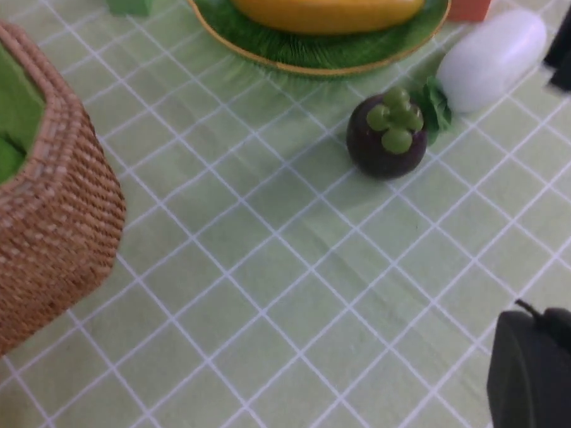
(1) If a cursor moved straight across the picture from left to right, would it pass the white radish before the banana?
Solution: no
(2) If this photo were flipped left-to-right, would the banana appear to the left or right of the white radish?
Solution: right
